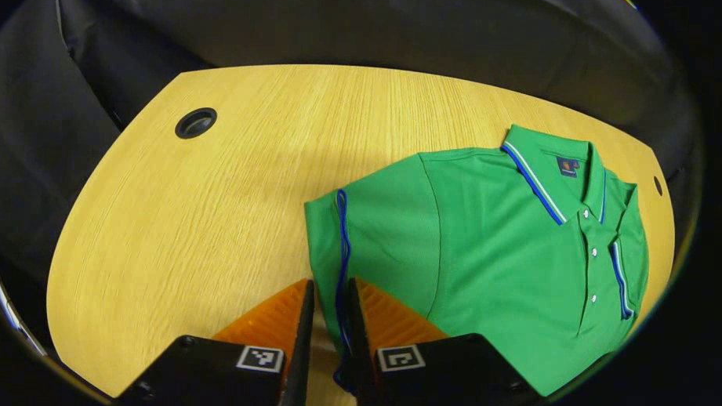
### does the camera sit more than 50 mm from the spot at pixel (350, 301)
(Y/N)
Y.

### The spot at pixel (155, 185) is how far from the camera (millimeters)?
~177 mm.

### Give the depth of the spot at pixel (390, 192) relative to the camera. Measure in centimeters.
~18.6 cm.

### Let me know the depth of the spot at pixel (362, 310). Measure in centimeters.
~10.9 cm.

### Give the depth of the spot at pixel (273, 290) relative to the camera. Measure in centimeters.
~14.3 cm.

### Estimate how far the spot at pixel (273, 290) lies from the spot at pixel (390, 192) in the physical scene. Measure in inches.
~4.4 in.

